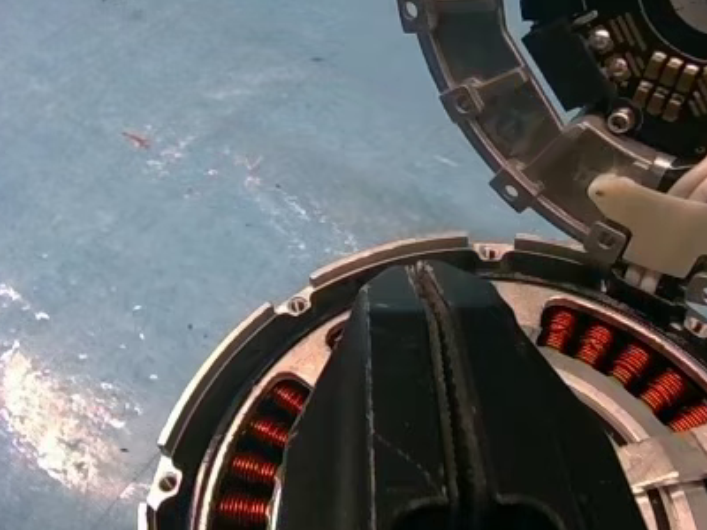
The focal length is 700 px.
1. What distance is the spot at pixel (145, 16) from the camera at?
0.233 meters.
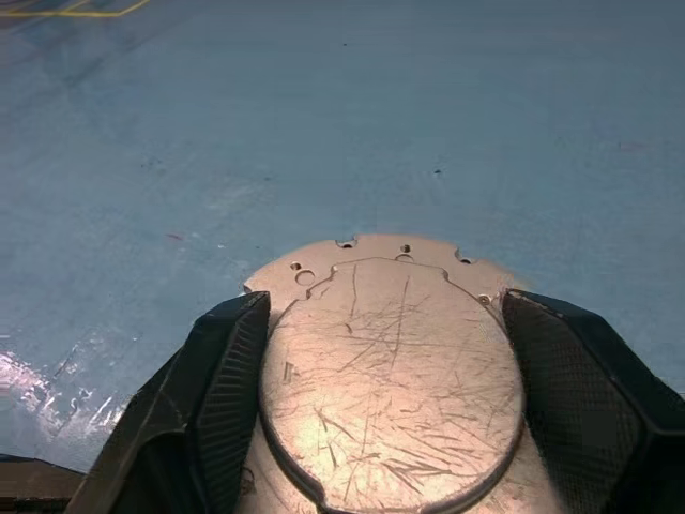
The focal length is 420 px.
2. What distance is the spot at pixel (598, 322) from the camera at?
0.076 meters.
